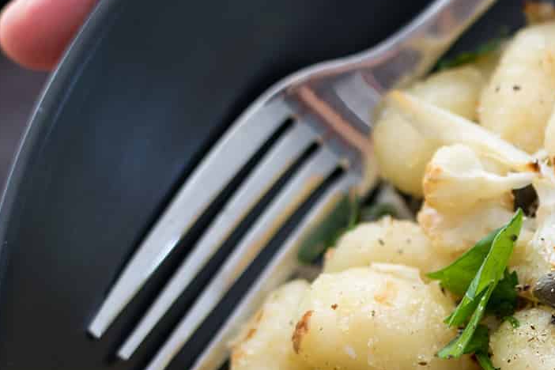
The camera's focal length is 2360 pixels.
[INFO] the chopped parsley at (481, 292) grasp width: 0.5 inches.
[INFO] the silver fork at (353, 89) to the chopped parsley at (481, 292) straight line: 2.5 inches.
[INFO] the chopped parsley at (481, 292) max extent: 0.9 inches.
